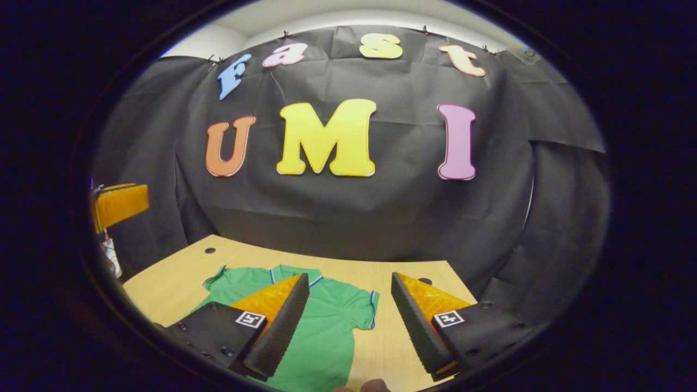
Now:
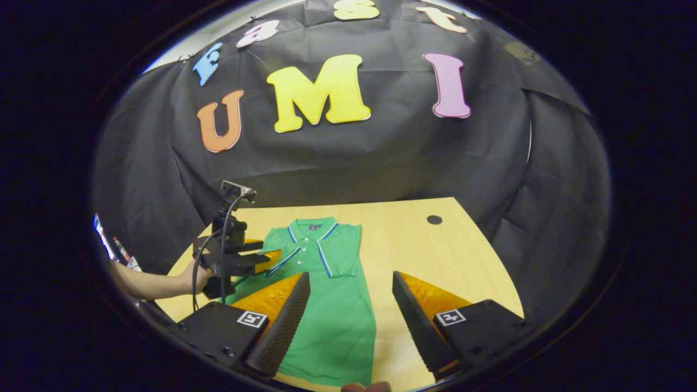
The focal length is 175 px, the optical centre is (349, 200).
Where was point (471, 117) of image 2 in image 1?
[474, 178]
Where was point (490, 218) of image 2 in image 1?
[480, 278]
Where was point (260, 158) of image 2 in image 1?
[256, 195]
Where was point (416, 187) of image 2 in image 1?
[408, 249]
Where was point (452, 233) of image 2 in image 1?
hidden
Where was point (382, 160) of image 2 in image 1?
[378, 220]
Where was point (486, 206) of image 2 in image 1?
[477, 269]
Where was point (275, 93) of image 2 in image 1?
[285, 130]
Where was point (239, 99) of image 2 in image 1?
[250, 126]
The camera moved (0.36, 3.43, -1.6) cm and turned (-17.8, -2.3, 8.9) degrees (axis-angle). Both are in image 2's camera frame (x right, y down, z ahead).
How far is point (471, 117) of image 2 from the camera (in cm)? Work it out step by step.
Same point in image 1: (474, 178)
Lens distortion: too large to triangulate
Depth ≈ 45.1 cm
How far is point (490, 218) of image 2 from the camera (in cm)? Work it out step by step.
Same point in image 1: (480, 278)
Lens distortion: too large to triangulate
Depth ≈ 68.5 cm
